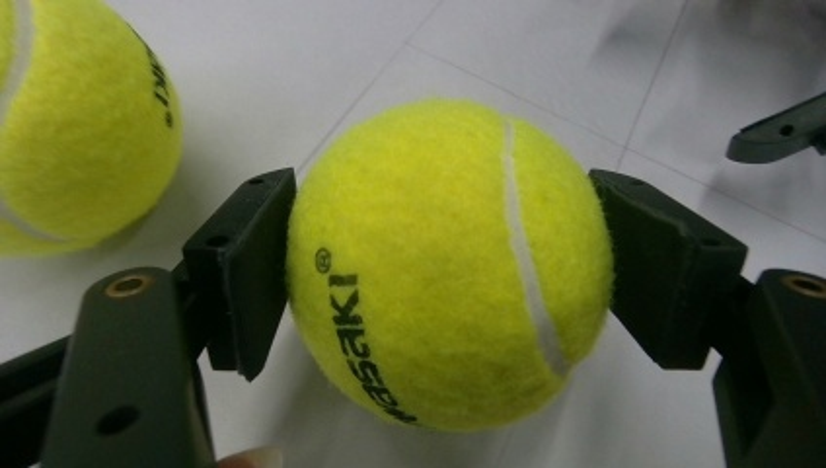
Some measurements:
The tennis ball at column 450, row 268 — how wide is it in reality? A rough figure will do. approx. 6 centimeters
